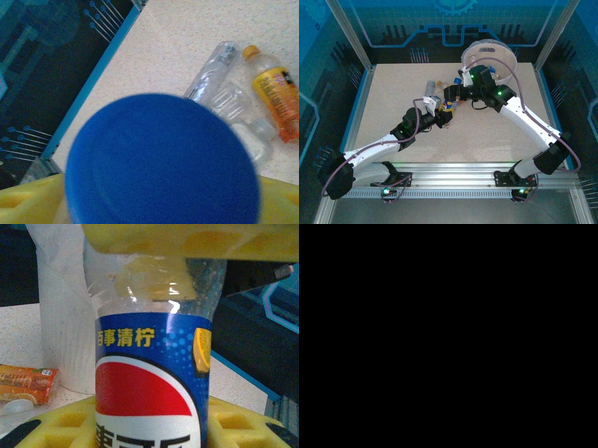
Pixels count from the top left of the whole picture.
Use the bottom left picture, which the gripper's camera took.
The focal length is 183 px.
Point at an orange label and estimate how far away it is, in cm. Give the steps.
Position in the image: (25, 382)
Edges: (26, 399), (29, 367)
Span in pixels = √((29 - 26)² + (399 - 367)²) = 32 px
Physical span ≈ 5.2 cm
Distance from the camera = focal length × physical span / span in pixels = 183 × 5.2 / 32 = 29.7 cm
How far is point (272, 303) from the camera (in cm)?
57.1
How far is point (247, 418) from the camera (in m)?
0.065
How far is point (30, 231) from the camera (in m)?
0.229
